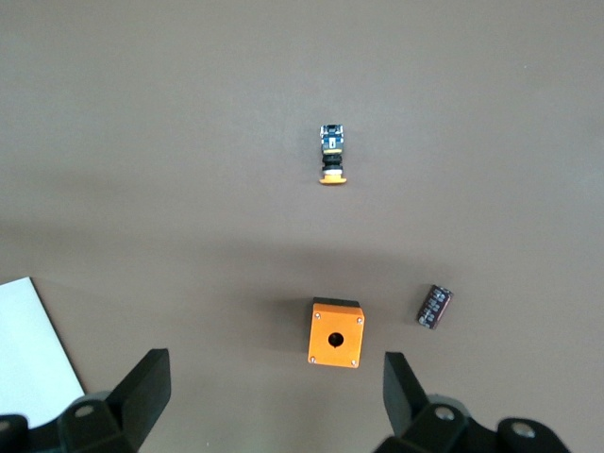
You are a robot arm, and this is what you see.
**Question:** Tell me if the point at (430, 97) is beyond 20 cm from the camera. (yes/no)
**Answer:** Yes.

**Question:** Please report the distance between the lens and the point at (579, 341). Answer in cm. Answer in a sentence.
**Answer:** The camera is separated from the point at (579, 341) by 56.3 cm.

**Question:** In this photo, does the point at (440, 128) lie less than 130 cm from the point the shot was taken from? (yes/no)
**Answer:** Yes.

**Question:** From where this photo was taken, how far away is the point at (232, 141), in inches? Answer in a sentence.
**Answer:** Seen from the camera, the point at (232, 141) lies at a depth of 21.2 in.

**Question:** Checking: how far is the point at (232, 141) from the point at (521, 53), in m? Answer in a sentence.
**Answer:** Measured in 3D, the distance from the point at (232, 141) to the point at (521, 53) is 0.428 m.

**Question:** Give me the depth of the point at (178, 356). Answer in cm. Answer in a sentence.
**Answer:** From the viewpoint of this photo, the point at (178, 356) is 58.7 cm away.

